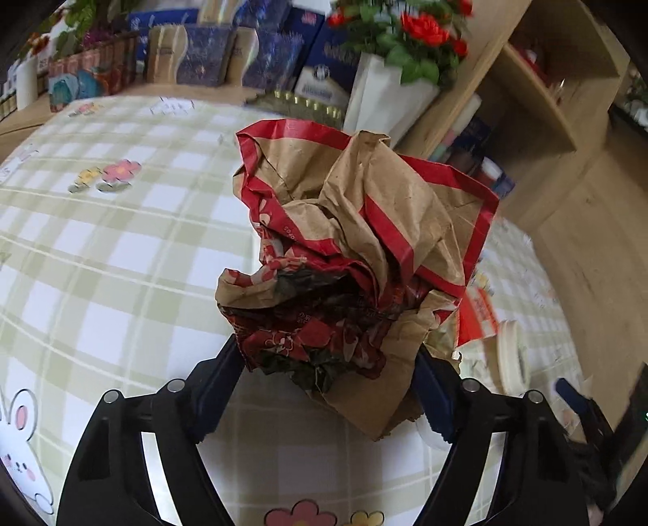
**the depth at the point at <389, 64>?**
Approximately 27.9 cm

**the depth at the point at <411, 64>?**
Approximately 26.4 cm

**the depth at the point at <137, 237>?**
Approximately 14.6 cm

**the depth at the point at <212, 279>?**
Approximately 15.4 cm

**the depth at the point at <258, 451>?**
Approximately 10.4 cm

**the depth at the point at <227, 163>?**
Approximately 23.0 cm

